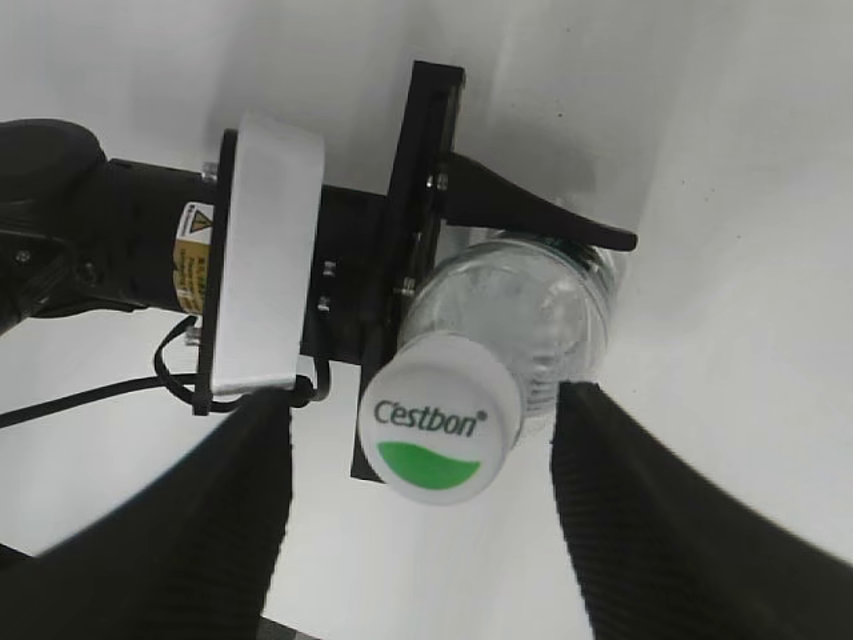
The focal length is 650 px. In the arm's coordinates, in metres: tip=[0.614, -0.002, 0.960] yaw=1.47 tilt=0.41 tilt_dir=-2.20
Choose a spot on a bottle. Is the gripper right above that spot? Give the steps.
Bottle: pixel (508, 320)
Spot straight below the gripper: (423, 432)
Offset right in the picture: about 0.004 m
Offset up in the picture: about 0.008 m
Picture right, in the arm's axes = (cos(yaw), sin(yaw)) = (cos(1.47), sin(1.47)) = (0.101, 0.995)
Picture up, in the arm's axes = (-sin(yaw), cos(yaw)) = (-0.995, 0.101)
Move = offset right * picture right + offset up * picture up = 0.004 * (0.101, 0.995) + 0.008 * (-0.995, 0.101) = (-0.008, 0.005) m
New position = tip + move = (0.614, -0.002) + (-0.008, 0.005) = (0.606, 0.003) m
Distance to move = sqrt((-0.008)^2 + 0.005^2) = 0.009 m
Lined up (within 0.02 m)? 0.009 < 0.02, so yes
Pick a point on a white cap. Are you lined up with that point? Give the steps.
White cap: pixel (440, 414)
Spot straight below the gripper: (423, 432)
Offset right in the picture: about 0.004 m
Offset up in the picture: about 0.006 m
Picture right, in the arm's axes = (cos(yaw), sin(yaw)) = (cos(1.47), sin(1.47)) = (0.101, 0.995)
Picture up, in the arm's axes = (-sin(yaw), cos(yaw)) = (-0.995, 0.101)
Move = offset right * picture right + offset up * picture up = 0.004 * (0.101, 0.995) + 0.006 * (-0.995, 0.101) = (-0.006, 0.005) m
New position = tip + move = (0.614, -0.002) + (-0.006, 0.005) = (0.608, 0.003) m
Distance to move = sqrt((-0.006)^2 + 0.005^2) = 0.008 m
Lined up (within 0.02 m)? 0.008 < 0.02, so yes
